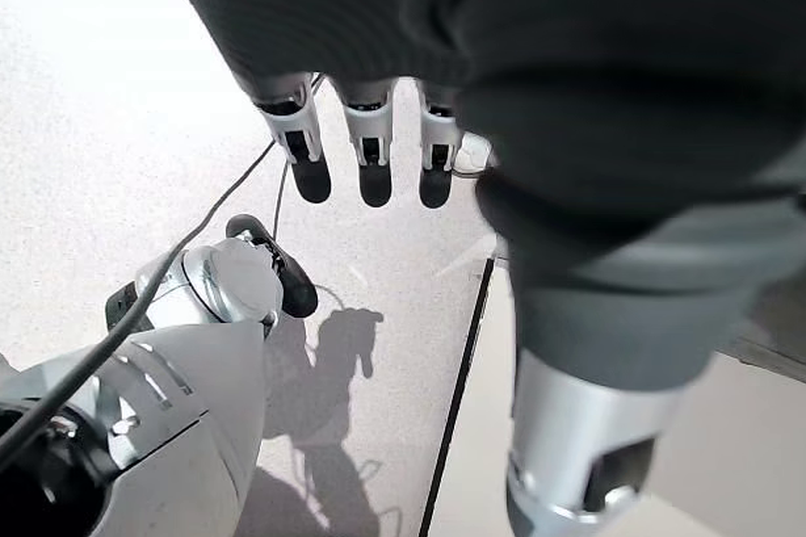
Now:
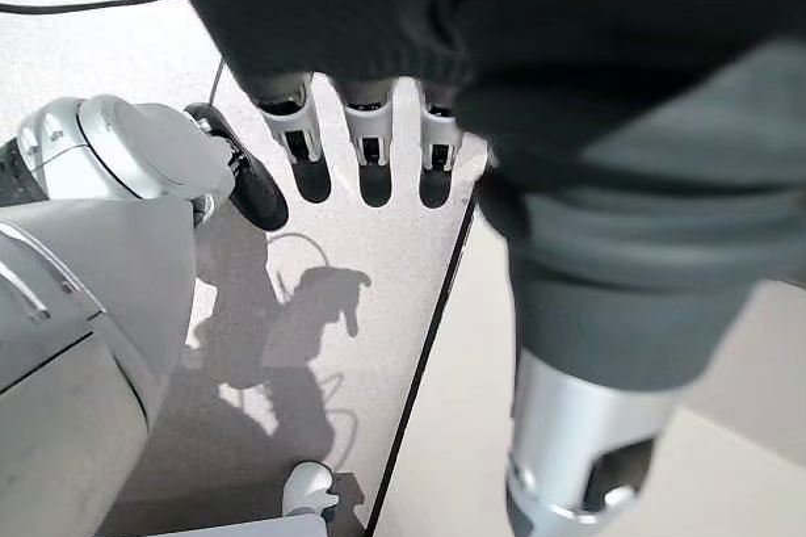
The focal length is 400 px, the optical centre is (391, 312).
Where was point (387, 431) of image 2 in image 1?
[417, 505]
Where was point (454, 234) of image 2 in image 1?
[471, 307]
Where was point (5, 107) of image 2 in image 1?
[78, 230]
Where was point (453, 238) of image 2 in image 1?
[470, 311]
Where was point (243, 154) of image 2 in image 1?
[280, 255]
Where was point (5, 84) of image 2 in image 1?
[79, 212]
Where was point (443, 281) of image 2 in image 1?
[463, 353]
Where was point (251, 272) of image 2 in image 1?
[284, 355]
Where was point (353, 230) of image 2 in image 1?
[377, 310]
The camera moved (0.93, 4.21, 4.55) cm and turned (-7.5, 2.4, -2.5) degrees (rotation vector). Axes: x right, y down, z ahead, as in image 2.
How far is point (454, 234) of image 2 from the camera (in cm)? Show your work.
Same point in image 1: (471, 307)
Lens distortion: small
Corrected for the turn = (471, 307) rotated by (7.5, -2.4, 2.5) degrees = (456, 258)
Disparity in y = 258 − 234 = 24 px
Pixels from centre = 258 − 312 = -54 px
Depth = (focal length × move down − pixels from centre × move ahead) / disparity = (400 × 4.21 − (-54) × 4.55) / 24 = (1684 − (-245.7)) / 24 = 1929.7 / 24 = 80.4 cm
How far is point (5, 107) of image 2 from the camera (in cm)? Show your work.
Same point in image 1: (78, 230)
Lens distortion: too large to triangulate
Depth ≈ 52.4 cm
